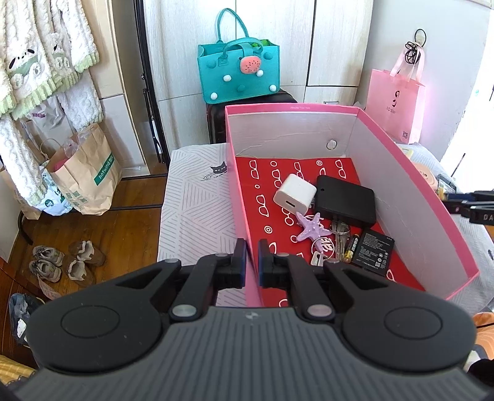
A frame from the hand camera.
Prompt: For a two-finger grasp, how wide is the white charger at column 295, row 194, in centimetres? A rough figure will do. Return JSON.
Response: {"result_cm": 4}

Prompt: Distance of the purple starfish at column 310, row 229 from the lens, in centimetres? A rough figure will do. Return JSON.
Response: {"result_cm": 26}

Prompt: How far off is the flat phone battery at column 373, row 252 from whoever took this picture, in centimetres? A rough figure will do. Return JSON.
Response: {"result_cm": 24}

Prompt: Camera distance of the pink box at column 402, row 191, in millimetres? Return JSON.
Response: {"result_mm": 241}

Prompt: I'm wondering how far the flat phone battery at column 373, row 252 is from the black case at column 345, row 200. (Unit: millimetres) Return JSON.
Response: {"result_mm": 78}

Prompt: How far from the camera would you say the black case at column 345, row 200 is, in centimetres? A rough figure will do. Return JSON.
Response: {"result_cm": 28}

